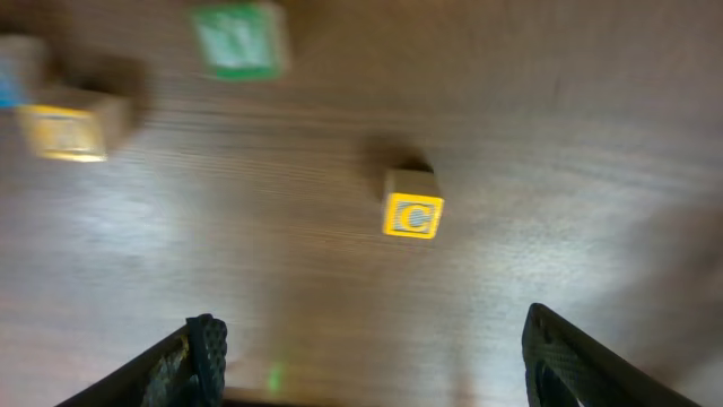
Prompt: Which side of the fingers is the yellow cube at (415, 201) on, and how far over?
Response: For the yellow cube at (415, 201): 2.8 cm right.

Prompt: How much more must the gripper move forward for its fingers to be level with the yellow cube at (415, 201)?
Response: Roughly 10.3 cm ahead of the tips.

